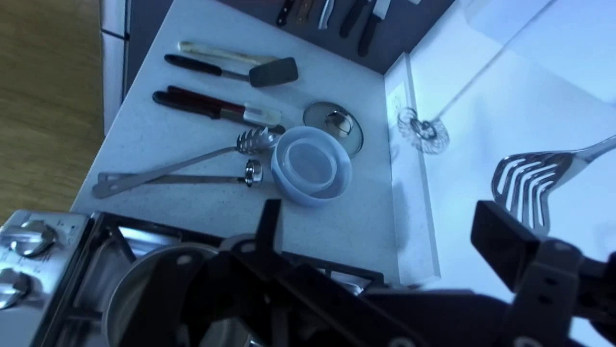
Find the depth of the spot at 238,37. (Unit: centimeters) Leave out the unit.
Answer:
89.8
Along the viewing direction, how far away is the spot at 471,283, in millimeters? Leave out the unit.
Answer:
614
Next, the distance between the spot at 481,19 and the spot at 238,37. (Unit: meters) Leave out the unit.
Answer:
0.720
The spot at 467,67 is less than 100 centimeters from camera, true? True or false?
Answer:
True
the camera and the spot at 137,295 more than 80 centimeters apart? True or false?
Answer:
False
